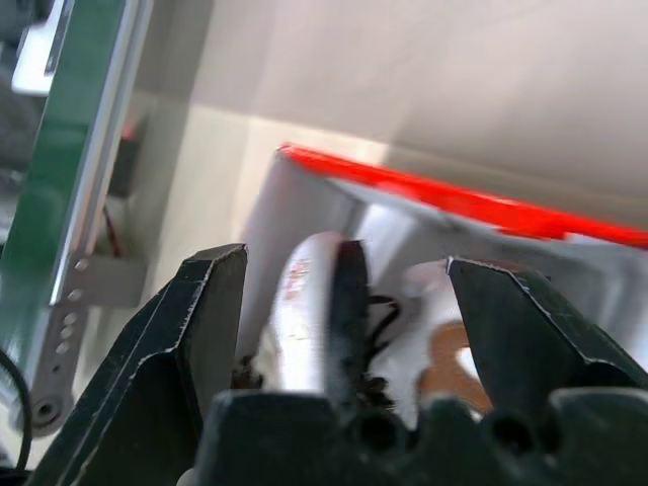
is the point at (323,189) further away than 6 inches from cam
Answer yes or no.

yes

need distance the point at (325,75) to the point at (323,189)
Reply in plain English.

The point at (325,75) and the point at (323,189) sit about 4 inches from each other.

Checking: how far is the point at (297,314) from the point at (181,77)? Reply in plain English.

The point at (297,314) and the point at (181,77) sit about 12 inches from each other.

Estimate depth: the point at (326,365). Reply in plain English.

From where the picture was taken, the point at (326,365) is about 5 inches away.

how far between the point at (214,105) and the point at (326,365)
Reply in plain English.

Measured point to point, the point at (214,105) and the point at (326,365) are 10 inches apart.

Farther one, the point at (325,75) or the point at (181,77)? Reply in plain English.

Comparing the point at (325,75) with the point at (181,77), the object at greater depth is the point at (181,77).

